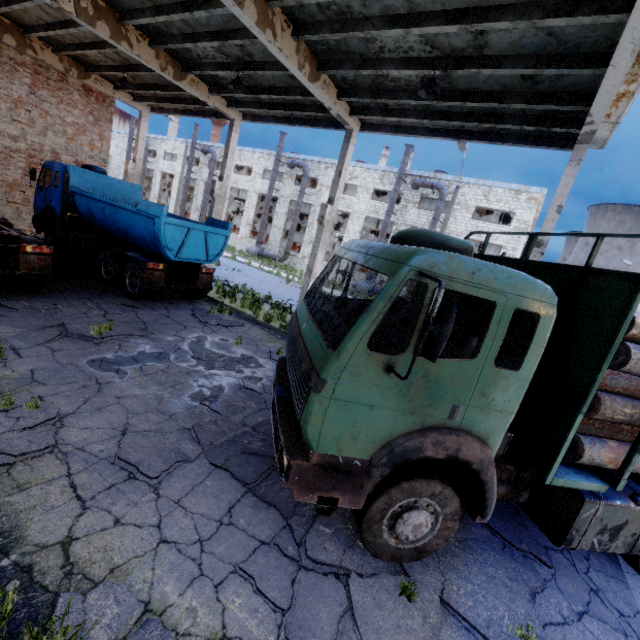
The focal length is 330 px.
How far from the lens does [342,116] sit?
11012mm

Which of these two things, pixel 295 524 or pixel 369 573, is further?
pixel 295 524

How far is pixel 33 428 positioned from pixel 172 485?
219cm

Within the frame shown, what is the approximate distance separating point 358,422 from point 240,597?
2049 mm

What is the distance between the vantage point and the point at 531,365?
351 cm

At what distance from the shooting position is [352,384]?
3.23 m

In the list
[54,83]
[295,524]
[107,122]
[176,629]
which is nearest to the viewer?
[176,629]

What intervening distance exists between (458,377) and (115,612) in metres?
3.75

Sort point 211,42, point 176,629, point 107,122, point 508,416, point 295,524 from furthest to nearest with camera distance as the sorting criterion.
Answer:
point 107,122, point 211,42, point 295,524, point 508,416, point 176,629

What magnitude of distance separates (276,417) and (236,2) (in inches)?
324

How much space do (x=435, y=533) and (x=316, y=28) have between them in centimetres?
1031

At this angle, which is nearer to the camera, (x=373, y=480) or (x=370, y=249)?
(x=373, y=480)

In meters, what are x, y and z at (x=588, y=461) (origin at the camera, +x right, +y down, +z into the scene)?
(3.06, 1.61, 3.77)

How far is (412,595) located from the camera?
3.55 metres

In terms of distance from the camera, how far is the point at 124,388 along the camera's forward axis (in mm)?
6070

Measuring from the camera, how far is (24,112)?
47.5ft

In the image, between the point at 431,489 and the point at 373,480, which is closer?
the point at 373,480

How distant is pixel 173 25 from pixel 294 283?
54.0 ft

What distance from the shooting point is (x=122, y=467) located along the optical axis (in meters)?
4.34

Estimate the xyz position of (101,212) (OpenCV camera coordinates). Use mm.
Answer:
(-7807, -3827, 11726)

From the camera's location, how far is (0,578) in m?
2.86

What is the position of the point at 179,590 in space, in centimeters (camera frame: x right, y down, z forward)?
(-134, 258, 316)

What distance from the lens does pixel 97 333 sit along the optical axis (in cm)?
762
